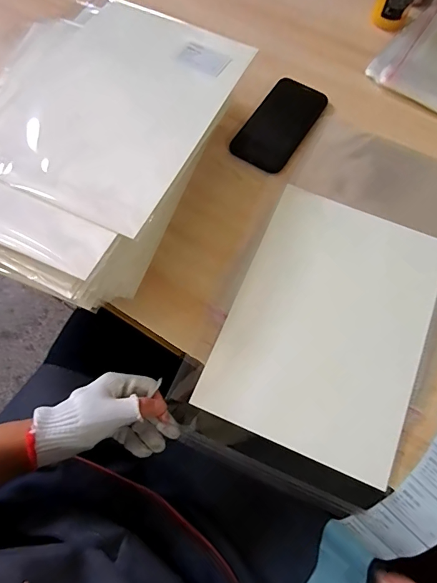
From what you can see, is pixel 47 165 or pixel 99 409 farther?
pixel 47 165

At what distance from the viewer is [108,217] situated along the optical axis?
0.41 metres

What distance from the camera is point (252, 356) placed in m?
0.45

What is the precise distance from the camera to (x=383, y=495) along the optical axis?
0.41m

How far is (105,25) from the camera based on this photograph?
492 mm

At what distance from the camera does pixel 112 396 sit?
41.0 cm

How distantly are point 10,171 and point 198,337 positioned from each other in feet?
0.86

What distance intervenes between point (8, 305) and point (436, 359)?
1.22 m

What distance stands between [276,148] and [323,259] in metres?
0.17

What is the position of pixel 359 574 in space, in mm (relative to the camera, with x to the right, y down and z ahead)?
(148, 296, 436)

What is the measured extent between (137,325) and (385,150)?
15.32 inches

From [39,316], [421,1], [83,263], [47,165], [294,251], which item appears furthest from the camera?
[39,316]

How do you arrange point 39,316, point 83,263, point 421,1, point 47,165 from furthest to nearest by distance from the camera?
point 39,316 > point 421,1 > point 47,165 > point 83,263

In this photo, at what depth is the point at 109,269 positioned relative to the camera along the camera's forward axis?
0.41 m

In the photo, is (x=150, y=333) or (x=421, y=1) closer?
(x=150, y=333)

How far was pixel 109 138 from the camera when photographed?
17.70 inches

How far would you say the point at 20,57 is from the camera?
1.625 feet

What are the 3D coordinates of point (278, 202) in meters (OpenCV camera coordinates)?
(0.074, -0.110, 0.514)

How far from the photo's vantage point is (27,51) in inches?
19.42

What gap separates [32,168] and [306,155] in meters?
0.33

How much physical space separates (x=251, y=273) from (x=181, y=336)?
0.11 meters

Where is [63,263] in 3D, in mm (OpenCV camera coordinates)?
(-148, -26, 396)
